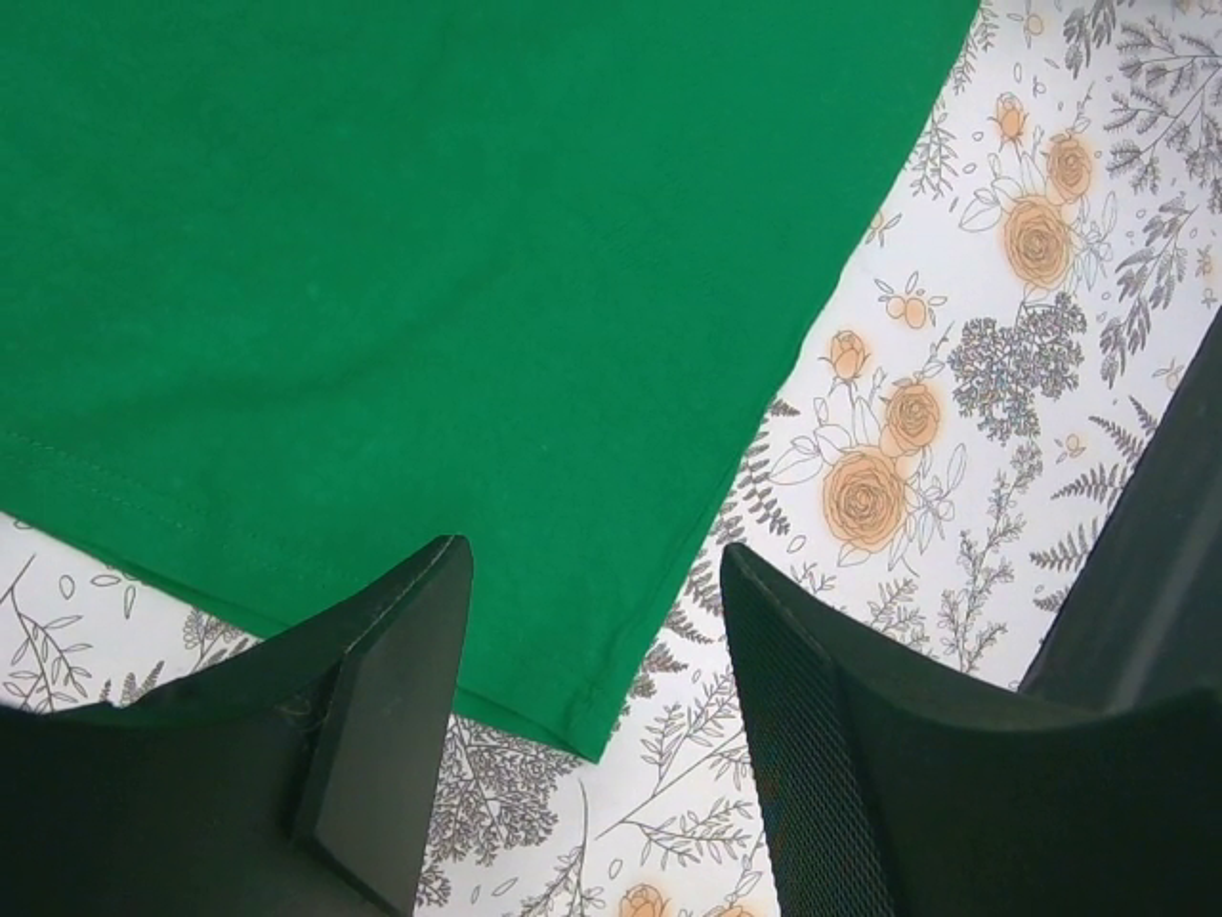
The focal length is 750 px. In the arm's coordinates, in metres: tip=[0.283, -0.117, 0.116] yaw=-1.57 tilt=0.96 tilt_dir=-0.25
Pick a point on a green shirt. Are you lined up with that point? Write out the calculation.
Green shirt: at (375, 277)
Where the gripper would land if lowered vertically: (488, 532)
Error right in the image: about -0.037 m
Error up in the image: about 0.080 m
Image right, in the arm's axes = (cos(yaw), sin(yaw)) = (cos(-1.57), sin(-1.57)) = (0.001, -1.000)
Image up, in the arm's axes = (-sin(yaw), cos(yaw)) = (1.000, 0.001)
Move = error right * image right + error up * image up = -0.037 * (0.001, -1.000) + 0.080 * (1.000, 0.001) = (0.080, 0.037) m
Target = tip + move = (0.283, -0.117) + (0.080, 0.037) = (0.363, -0.080) m
Distance to move = sqrt(0.080^2 + 0.037^2) = 0.088 m
Lined up (within 0.02 m)? 0.088 >= 0.02, so no
